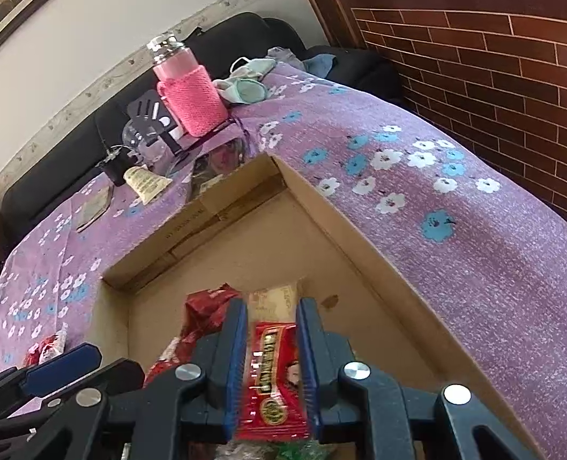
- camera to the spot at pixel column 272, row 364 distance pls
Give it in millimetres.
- Roughly 144 mm.
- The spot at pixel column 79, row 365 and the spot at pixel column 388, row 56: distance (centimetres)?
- I'd say 125.5 cm.
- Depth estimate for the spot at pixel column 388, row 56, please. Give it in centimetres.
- Around 105.1 cm.
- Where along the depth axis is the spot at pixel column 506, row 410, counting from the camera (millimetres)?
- About 81 mm from the camera.
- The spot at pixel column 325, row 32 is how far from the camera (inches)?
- Approximately 57.4 in.
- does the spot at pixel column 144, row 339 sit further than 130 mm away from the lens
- Yep.
